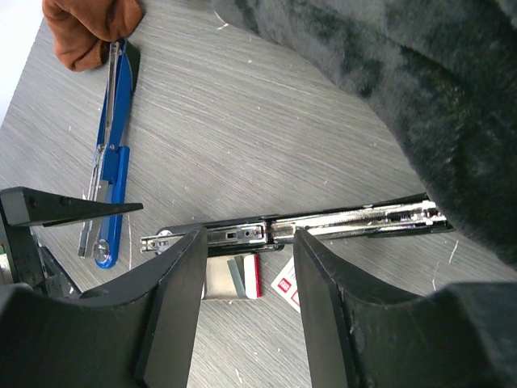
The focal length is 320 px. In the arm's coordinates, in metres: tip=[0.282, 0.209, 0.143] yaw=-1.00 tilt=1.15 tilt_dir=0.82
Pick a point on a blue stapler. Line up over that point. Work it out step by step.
Blue stapler: at (99, 242)
Going straight down, the gripper lands at: (327, 249)
Error right in the image: about -0.277 m
Error up in the image: about 0.014 m
Image right, in the arm's axes = (cos(yaw), sin(yaw)) = (cos(-1.00), sin(-1.00)) = (0.540, -0.841)
Image up, in the arm's axes = (-sin(yaw), cos(yaw)) = (0.841, 0.540)
Move = error right * image right + error up * image up = -0.277 * (0.540, -0.841) + 0.014 * (0.841, 0.540) = (-0.138, 0.241) m
Goal = tip + move = (0.282, 0.209) + (-0.138, 0.241) = (0.144, 0.450) m
Length of the move = sqrt((-0.138)^2 + 0.241^2) = 0.278 m
Lined up already (within 0.02 m)? 0.278 >= 0.02, so no
